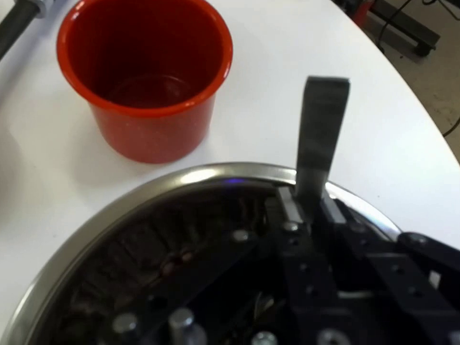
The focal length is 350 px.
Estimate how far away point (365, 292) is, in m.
0.106
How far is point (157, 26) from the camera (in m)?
0.223
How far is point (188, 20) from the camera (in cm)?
21.4
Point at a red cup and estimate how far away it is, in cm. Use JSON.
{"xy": [146, 48], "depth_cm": 24.2}
